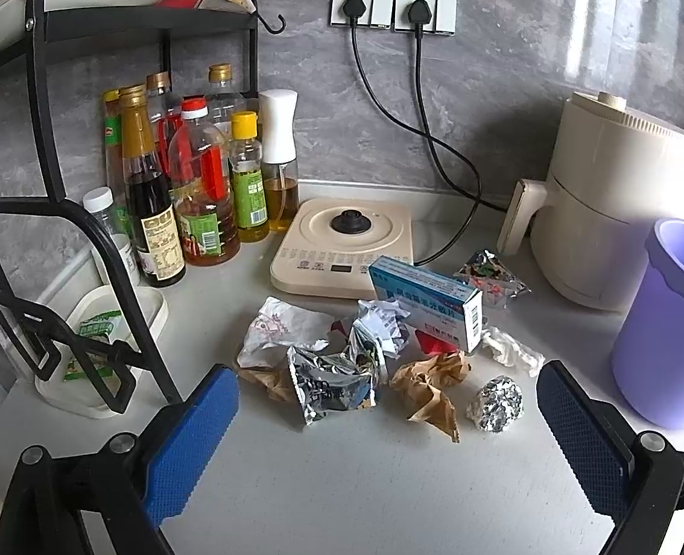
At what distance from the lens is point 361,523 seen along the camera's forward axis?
228mm

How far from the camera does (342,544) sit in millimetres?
214

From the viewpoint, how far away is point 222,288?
44.9 cm

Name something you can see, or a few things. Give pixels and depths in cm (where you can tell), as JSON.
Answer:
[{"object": "white wrapper", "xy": [281, 329], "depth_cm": 35.1}, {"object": "silver foil pouch", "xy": [329, 384], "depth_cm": 29.2}, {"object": "cream hotplate", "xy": [344, 247], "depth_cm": 47.8}, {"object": "foil ball", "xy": [496, 405], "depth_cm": 27.4}, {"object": "black rack", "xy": [61, 214]}, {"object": "shiny candy wrapper", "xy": [492, 278], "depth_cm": 39.6}]

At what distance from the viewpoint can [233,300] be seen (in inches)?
16.98

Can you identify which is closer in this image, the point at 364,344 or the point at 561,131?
the point at 364,344

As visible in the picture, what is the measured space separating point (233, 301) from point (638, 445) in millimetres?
422

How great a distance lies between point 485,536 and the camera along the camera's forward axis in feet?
0.687

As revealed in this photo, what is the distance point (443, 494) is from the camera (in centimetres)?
24.3

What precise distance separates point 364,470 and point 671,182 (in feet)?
1.418

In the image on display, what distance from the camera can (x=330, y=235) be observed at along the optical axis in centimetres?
50.0

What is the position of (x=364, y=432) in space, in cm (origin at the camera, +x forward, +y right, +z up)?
(29.3, 1.6, -13.1)

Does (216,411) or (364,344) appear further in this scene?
(364,344)

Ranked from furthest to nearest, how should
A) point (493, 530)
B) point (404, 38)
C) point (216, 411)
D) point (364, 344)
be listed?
point (404, 38) > point (364, 344) > point (493, 530) > point (216, 411)

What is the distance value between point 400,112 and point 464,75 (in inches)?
4.44

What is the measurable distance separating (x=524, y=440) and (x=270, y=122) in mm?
482

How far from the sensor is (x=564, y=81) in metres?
0.435

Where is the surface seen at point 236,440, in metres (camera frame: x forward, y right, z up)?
(0.284, -0.092, -0.138)
